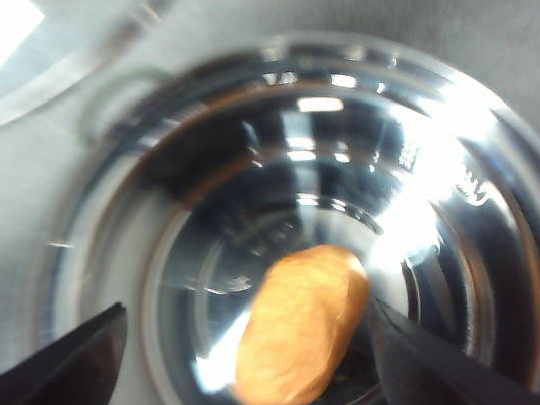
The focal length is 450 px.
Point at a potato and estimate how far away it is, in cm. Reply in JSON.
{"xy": [312, 298], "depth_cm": 21.3}
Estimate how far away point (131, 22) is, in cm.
42.0
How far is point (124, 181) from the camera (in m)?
0.24
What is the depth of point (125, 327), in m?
0.12
